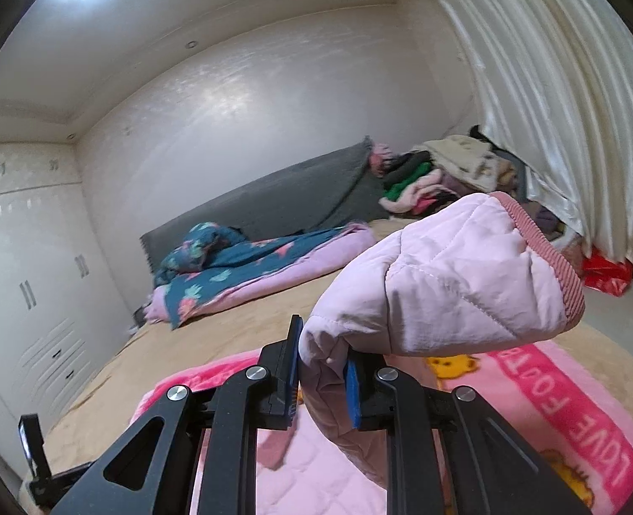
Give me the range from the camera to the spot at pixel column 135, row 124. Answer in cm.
189.8
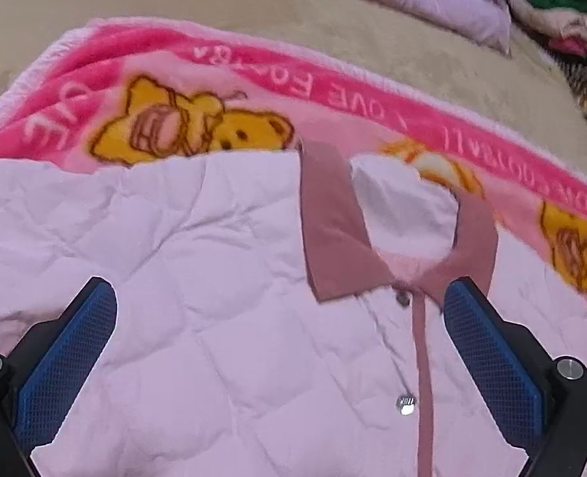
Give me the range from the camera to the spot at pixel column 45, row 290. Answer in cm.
23.2
